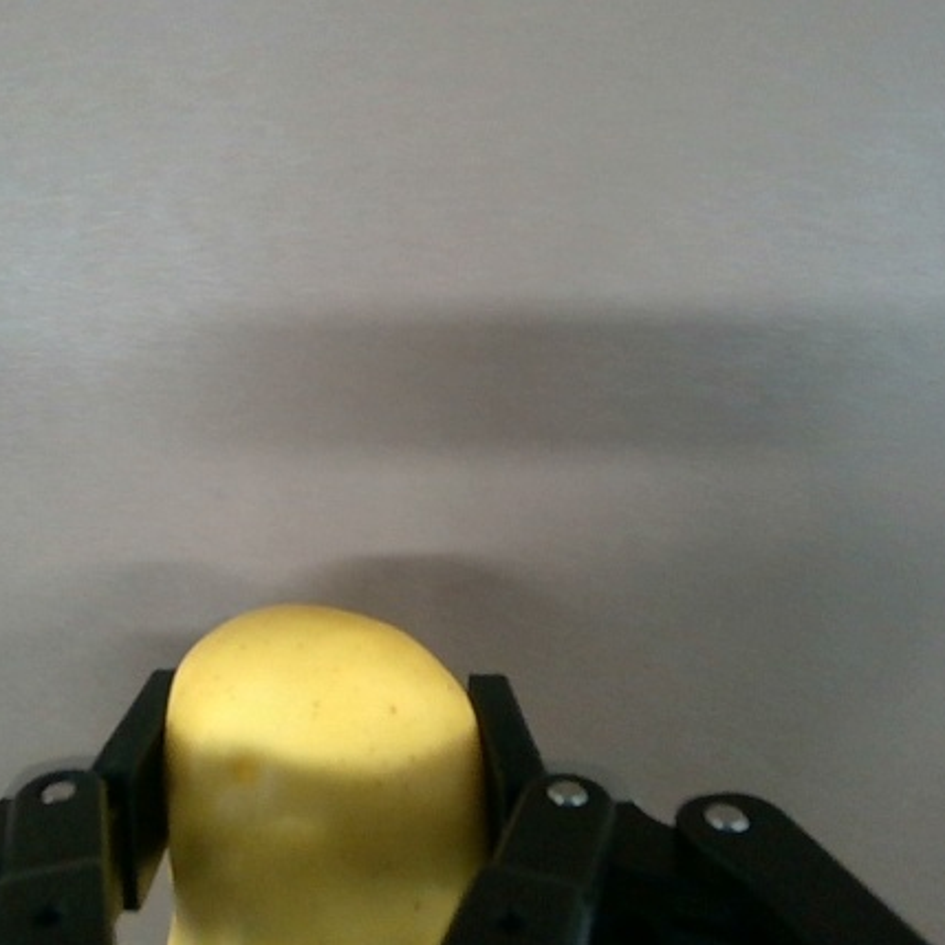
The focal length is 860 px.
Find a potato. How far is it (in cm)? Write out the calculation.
Location: (322, 750)
Endpoints: (168, 776), (481, 776)
Size in the image = 481 - 168 = 313 px
Actual size ≈ 4.7 cm
Distance from the camera = focal length × actual size / size in the image = 860 × 4.7 / 313 = 12.9 cm
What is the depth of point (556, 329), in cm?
17.6
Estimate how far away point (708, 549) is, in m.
0.181
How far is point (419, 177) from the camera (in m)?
0.172
